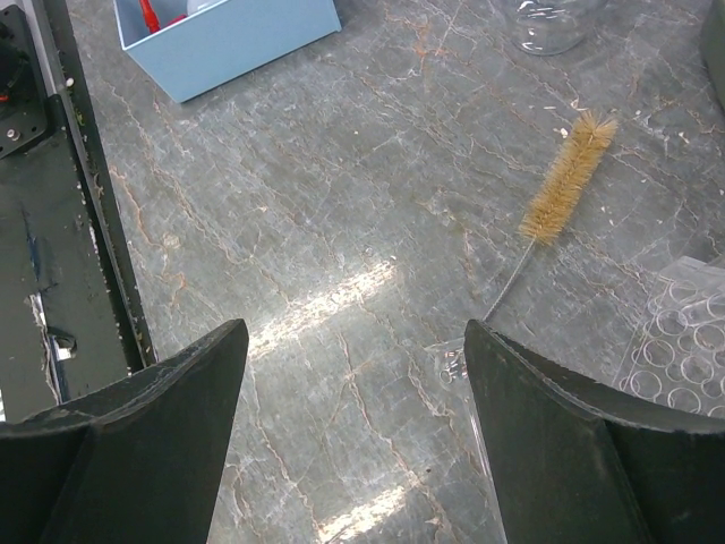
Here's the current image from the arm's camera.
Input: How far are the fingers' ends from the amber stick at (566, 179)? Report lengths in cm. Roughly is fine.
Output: 21cm
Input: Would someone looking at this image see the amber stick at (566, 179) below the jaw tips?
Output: no
